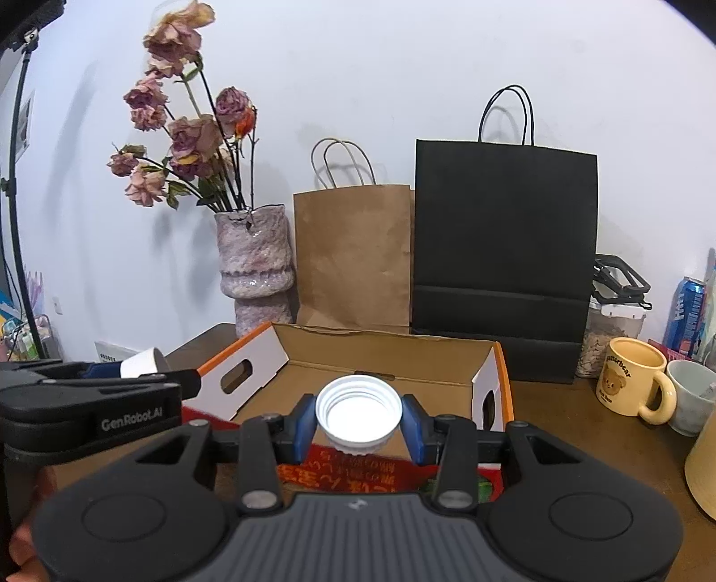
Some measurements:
Depth check: which is nearer the camera, the point at <282, 76> or the point at <579, 404>?

the point at <579, 404>

From where the camera stands, is the point at <329, 308> or the point at <604, 402> closer?

the point at <604, 402>

The point at <595, 86> — depth?

approximately 13.2 inches

